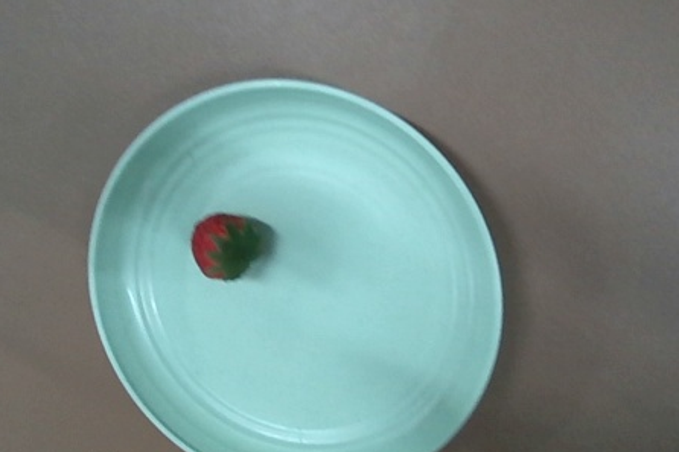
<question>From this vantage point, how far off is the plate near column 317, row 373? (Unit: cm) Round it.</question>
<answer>30 cm</answer>
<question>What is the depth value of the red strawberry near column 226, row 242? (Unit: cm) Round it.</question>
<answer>27 cm</answer>
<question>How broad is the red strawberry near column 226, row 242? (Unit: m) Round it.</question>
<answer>0.03 m</answer>
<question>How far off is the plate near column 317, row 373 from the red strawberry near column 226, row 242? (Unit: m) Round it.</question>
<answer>0.08 m</answer>
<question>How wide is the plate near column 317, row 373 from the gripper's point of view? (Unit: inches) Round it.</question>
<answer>8 in</answer>
